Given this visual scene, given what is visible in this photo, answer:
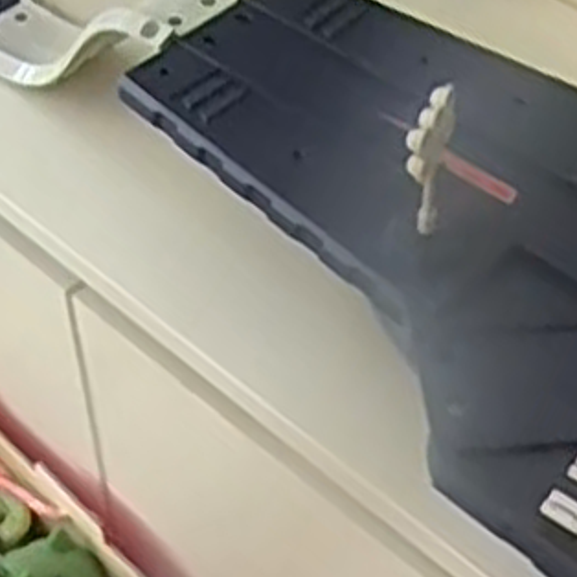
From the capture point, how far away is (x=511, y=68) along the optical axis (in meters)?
0.552

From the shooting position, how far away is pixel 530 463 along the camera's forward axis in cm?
41.8

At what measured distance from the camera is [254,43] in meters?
0.567

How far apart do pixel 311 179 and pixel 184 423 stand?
1.453ft

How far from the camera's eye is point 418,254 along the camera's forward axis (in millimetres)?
476

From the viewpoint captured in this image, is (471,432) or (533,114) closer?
(471,432)

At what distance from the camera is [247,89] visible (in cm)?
54.8

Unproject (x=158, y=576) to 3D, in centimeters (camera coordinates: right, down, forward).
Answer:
(-7.8, 17.3, 78.3)

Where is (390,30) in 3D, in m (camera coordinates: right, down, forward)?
(0.046, -0.116, 0.564)

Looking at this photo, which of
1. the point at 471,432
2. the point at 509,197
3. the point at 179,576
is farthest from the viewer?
the point at 179,576

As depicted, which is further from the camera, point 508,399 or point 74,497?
point 74,497

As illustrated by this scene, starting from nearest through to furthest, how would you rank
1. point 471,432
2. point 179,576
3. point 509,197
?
point 471,432, point 509,197, point 179,576

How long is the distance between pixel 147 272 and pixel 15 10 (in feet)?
0.603

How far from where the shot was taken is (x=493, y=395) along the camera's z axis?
0.435 meters

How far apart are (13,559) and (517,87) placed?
40.1 centimetres

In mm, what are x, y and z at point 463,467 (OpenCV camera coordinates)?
(57, 58, 419)

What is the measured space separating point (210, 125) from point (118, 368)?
393 mm

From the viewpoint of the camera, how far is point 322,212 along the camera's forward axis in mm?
498

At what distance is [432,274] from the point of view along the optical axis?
0.471 m

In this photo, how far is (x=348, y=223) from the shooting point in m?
0.490

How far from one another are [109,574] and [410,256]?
0.375 metres

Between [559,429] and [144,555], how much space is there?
418 millimetres
